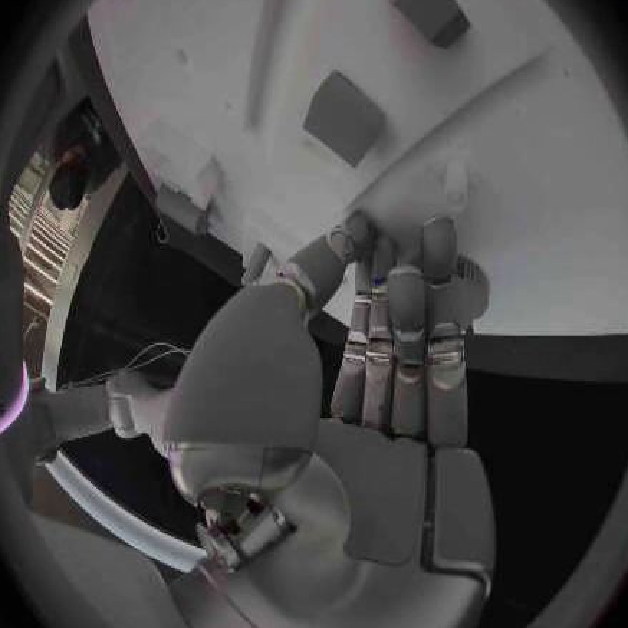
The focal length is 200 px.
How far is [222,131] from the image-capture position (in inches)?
3.64

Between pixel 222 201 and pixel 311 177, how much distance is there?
0.121 meters

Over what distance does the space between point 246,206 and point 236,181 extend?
0.085ft

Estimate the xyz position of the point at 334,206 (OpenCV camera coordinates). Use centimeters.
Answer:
(1.2, -5.1, 10.8)

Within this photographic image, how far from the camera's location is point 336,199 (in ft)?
0.331

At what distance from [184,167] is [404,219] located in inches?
6.26

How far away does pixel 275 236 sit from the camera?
16.2 cm

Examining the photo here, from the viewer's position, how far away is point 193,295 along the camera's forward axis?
0.614m

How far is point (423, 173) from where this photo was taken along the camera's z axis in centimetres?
6.7

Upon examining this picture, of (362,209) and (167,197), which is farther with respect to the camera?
(167,197)

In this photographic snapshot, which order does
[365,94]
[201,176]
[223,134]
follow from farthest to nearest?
[201,176]
[223,134]
[365,94]

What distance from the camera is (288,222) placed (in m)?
0.148

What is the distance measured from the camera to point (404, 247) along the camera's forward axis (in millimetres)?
113

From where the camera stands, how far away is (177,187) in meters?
0.152

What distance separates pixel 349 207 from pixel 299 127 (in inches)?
1.92

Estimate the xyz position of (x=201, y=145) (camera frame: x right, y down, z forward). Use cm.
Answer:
(-8.3, -9.7, 10.8)

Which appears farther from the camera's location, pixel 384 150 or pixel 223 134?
pixel 223 134
